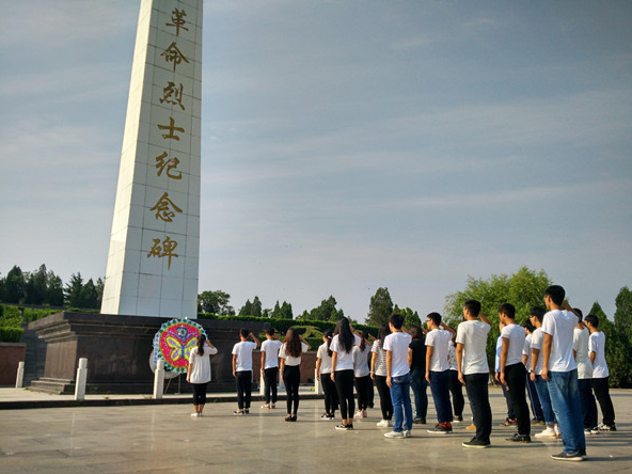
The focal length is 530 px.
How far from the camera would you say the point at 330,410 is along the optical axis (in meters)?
9.76

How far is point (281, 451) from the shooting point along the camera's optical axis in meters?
5.98

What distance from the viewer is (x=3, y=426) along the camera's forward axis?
8296 mm

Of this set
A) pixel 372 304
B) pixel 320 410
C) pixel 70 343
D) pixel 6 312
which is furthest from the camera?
pixel 372 304

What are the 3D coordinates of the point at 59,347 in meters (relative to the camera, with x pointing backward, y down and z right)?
(-16.14, 3.35, -7.78)

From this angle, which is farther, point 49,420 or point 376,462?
point 49,420

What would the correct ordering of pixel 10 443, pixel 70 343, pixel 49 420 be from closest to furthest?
1. pixel 10 443
2. pixel 49 420
3. pixel 70 343

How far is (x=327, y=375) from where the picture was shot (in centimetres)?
984

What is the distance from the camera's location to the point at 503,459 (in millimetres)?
5504

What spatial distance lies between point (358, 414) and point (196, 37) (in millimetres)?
14654

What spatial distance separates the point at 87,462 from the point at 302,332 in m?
33.4

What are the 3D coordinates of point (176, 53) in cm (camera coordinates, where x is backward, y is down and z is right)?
(-1841, -633, -482)

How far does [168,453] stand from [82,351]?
10286 millimetres

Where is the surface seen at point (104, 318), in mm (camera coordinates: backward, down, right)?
(-15140, 2324, -6027)

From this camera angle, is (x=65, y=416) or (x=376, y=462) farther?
(x=65, y=416)

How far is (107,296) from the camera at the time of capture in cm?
1681

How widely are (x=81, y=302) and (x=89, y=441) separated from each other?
261 ft

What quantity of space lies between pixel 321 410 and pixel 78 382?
18.8 feet

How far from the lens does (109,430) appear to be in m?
7.84

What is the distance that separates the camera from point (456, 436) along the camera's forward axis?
294 inches

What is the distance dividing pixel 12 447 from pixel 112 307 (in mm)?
10380

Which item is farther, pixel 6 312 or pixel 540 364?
pixel 6 312

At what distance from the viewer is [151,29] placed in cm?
1795
